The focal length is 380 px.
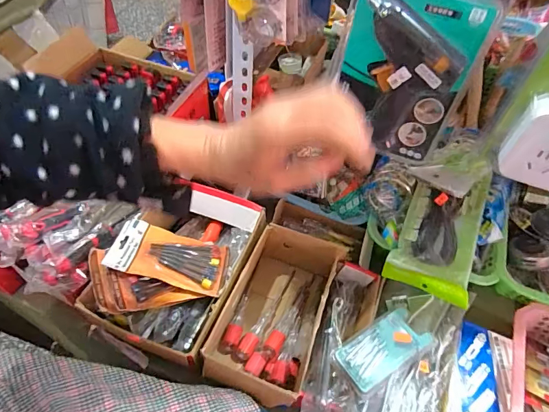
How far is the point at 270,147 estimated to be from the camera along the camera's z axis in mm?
287

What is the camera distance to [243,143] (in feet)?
0.981

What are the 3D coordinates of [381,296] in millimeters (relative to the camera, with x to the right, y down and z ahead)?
(164, 140, 594)

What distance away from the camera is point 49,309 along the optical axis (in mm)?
592

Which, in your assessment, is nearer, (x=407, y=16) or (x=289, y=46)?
(x=407, y=16)

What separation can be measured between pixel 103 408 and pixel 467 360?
0.487m

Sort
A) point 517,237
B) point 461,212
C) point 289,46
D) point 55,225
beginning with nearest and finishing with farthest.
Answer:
1. point 289,46
2. point 55,225
3. point 461,212
4. point 517,237

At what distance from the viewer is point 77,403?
40.5 cm

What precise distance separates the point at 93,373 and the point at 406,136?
446 mm

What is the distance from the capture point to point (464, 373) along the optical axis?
54.4 centimetres

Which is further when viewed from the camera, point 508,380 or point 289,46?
point 508,380

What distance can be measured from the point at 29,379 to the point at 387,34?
0.520 meters

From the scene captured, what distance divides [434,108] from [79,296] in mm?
491

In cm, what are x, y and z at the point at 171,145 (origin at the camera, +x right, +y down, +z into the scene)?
(-8.6, -5.0, 31.7)

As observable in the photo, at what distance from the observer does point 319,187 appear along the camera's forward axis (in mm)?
672

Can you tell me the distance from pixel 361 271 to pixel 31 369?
46.1cm

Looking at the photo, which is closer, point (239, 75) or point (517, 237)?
point (239, 75)

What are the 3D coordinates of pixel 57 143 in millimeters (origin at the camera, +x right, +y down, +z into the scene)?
(-169, -49, 294)

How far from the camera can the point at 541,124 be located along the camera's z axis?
12.47 inches

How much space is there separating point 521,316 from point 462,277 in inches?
4.72

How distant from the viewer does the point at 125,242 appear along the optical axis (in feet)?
1.806

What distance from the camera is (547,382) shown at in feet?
1.803

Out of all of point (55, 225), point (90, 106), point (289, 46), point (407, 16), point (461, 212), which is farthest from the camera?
point (461, 212)
